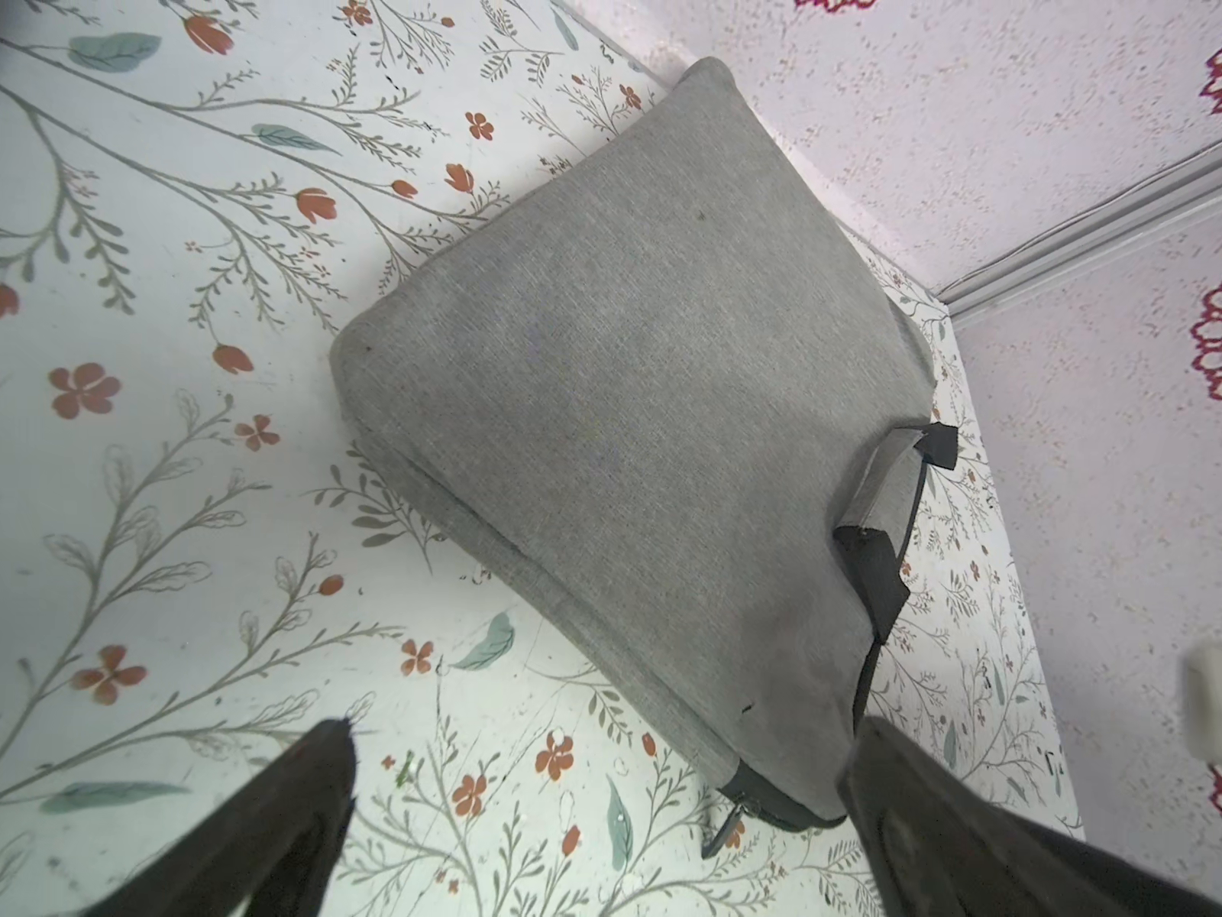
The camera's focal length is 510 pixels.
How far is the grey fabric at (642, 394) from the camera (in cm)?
24.0
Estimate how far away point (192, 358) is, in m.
0.17
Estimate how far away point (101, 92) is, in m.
0.17
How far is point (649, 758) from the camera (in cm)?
21.8
